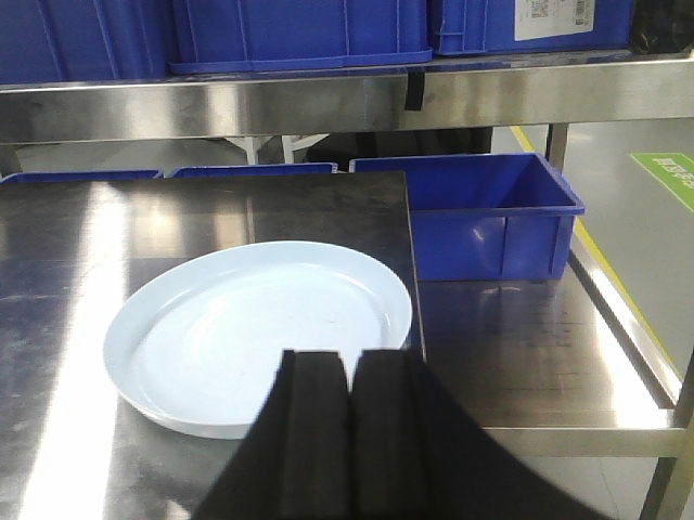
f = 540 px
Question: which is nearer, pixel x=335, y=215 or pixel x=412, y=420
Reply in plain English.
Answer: Pretty sure it's pixel x=412, y=420.

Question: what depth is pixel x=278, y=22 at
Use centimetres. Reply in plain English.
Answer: It's roughly 68.8 cm from the lens.

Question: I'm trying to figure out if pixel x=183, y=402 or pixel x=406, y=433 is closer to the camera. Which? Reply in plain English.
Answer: Pixel x=406, y=433 is nearer.

